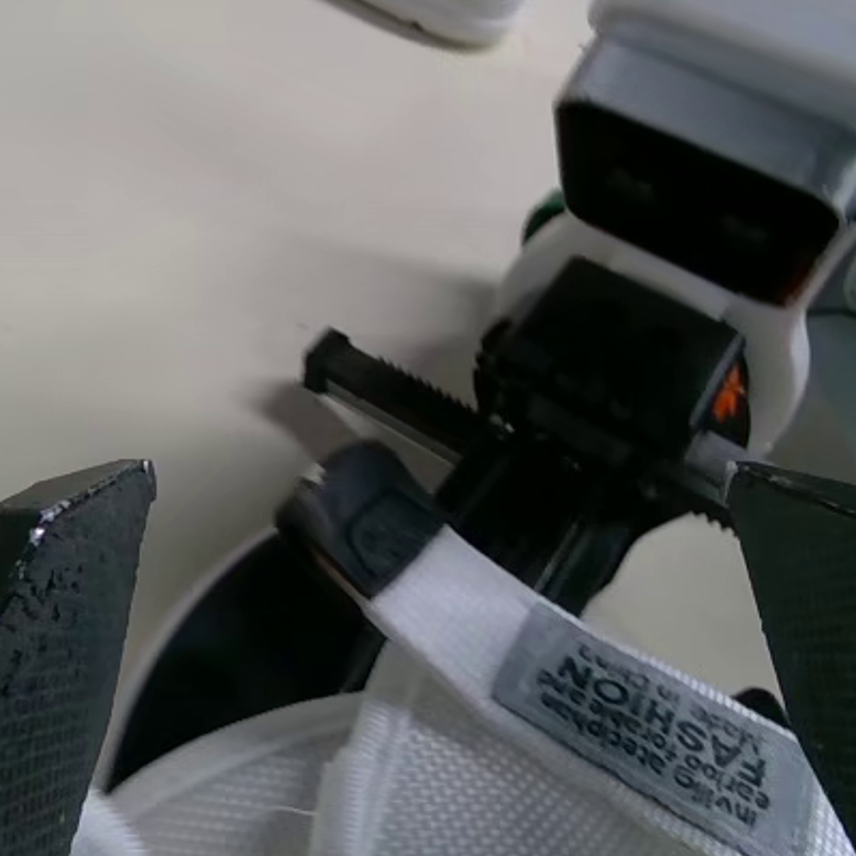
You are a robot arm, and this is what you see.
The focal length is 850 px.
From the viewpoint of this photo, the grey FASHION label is 0.106 m away.
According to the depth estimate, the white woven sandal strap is 0.114 m from the camera.
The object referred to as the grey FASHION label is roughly 0.041 m long.
